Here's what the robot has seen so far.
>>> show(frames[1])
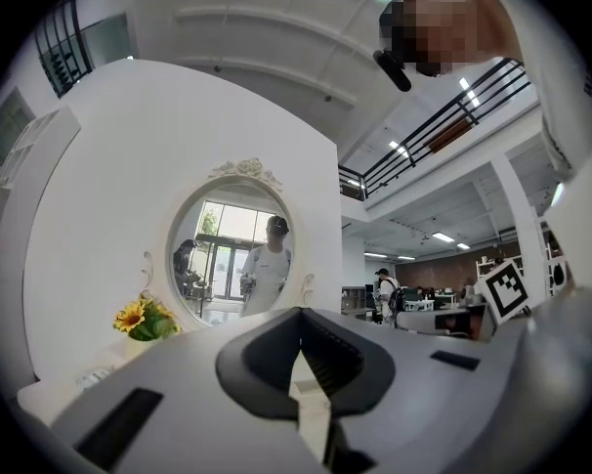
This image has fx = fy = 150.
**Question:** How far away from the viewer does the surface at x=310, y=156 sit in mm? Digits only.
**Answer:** 760

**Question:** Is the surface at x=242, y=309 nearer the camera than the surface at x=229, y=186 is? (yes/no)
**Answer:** Yes.

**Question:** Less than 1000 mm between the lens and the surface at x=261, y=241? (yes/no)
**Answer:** Yes.

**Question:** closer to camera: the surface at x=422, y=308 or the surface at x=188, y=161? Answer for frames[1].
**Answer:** surface at x=188, y=161

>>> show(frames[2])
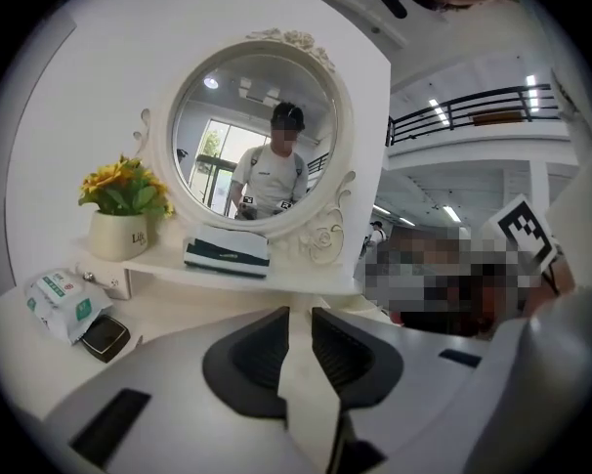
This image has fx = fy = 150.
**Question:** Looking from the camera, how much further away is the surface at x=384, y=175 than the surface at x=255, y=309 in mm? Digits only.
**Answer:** 2419

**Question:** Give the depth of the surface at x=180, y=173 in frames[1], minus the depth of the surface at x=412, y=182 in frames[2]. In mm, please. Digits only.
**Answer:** -2293

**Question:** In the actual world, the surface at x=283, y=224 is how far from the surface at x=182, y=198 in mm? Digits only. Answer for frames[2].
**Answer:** 247

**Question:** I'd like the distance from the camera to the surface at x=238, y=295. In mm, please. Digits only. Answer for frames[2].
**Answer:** 349

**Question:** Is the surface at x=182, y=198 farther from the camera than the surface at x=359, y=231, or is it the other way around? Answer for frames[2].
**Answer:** surface at x=359, y=231

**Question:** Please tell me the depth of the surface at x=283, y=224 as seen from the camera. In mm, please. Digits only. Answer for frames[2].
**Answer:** 369

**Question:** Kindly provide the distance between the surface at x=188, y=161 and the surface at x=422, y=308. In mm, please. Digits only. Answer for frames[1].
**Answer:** 5903

